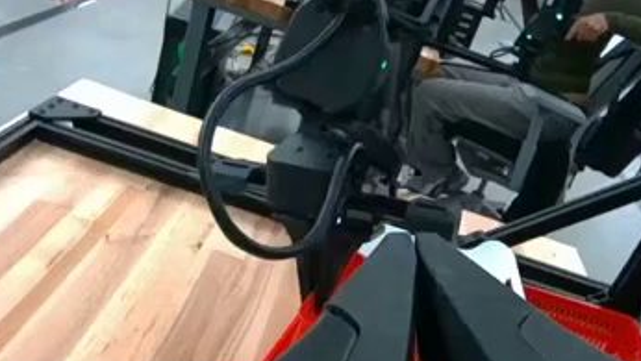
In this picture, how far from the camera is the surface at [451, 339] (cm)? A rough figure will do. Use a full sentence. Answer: From where the picture was taken, the surface at [451, 339] is about 8 cm away.
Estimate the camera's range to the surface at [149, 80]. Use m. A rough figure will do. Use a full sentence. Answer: The depth of the surface at [149, 80] is 2.90 m.
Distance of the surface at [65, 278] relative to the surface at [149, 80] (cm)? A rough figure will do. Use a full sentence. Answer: Measured point to point, the surface at [149, 80] and the surface at [65, 278] are 250 cm apart.
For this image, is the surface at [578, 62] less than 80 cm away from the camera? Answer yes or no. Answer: No
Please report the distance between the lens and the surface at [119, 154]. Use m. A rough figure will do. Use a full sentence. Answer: Measured from the camera, the surface at [119, 154] is 0.71 m away.
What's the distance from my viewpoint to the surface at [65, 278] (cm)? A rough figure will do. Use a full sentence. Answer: Seen from the camera, the surface at [65, 278] lies at a depth of 54 cm.
